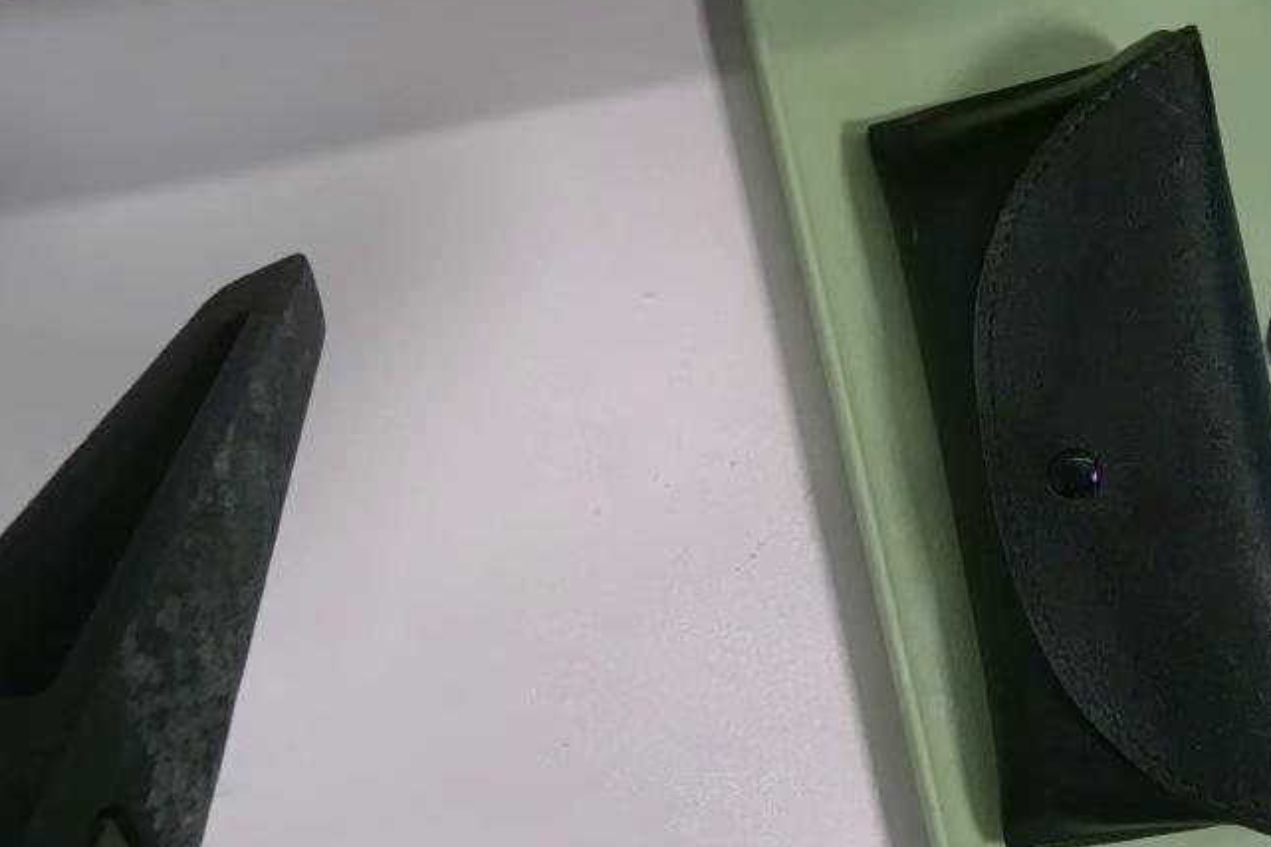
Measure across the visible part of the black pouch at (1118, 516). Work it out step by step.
Physical size: about 15.9 cm
Endpoints: (1027, 86), (1185, 828)
Size in the image = sqrt((1185 - 1027)^2 + (828 - 86)^2) = 759 px
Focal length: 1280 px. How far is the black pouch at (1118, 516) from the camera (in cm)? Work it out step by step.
Depth = focal length * physical size / size in the image = 1280 * 15.9 / 759 = 26.8 cm
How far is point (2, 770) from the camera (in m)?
0.069
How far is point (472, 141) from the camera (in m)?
0.284
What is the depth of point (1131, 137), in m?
0.263
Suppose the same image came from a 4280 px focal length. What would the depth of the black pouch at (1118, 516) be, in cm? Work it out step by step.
Depth = focal length * physical size / size in the image = 4280 * 15.9 / 759 = 89.7 cm
